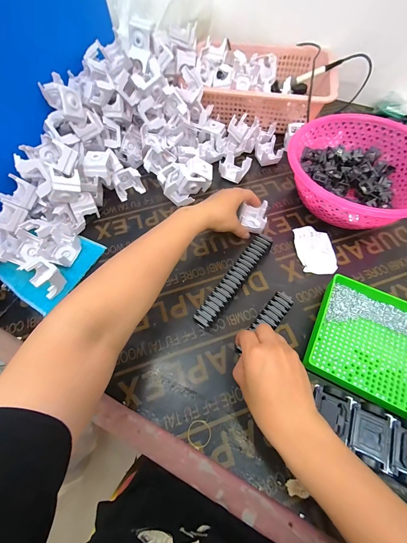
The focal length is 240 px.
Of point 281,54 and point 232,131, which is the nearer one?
point 232,131

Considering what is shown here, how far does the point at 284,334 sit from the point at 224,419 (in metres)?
0.144

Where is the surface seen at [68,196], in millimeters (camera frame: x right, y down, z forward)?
(-234, -130, 422)

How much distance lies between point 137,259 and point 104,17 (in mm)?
567

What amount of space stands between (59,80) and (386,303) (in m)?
0.684

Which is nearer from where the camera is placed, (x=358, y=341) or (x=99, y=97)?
(x=358, y=341)

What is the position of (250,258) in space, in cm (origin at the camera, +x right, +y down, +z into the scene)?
(7.8, -2.1, 40.1)

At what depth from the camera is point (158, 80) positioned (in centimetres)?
46.4

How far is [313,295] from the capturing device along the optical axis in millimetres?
395

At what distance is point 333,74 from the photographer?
0.543 m

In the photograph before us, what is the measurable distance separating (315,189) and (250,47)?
514 mm

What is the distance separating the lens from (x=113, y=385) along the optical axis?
333 mm

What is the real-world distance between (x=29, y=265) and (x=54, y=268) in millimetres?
39

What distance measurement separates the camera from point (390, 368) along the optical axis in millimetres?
327

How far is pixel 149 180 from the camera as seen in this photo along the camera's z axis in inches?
21.04

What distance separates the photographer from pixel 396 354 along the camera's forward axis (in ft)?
1.105

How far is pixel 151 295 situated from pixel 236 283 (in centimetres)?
14.1

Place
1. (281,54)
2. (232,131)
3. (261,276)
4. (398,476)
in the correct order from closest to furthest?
(398,476) < (261,276) < (232,131) < (281,54)

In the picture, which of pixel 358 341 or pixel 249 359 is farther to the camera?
pixel 358 341

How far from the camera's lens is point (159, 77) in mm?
459

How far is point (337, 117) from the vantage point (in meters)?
0.471

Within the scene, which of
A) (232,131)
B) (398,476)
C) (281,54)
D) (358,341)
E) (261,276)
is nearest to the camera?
(398,476)

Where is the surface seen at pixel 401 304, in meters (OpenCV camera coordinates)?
(0.295, 0.048, 0.361)
